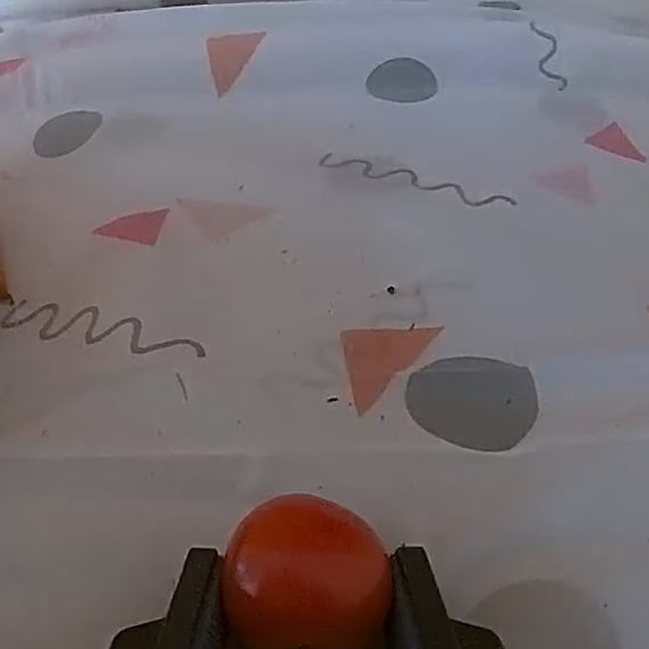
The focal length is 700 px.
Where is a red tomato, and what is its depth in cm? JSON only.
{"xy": [306, 580], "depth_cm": 10.5}
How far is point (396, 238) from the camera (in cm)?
19.9
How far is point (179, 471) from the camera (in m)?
0.142
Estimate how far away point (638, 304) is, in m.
0.175
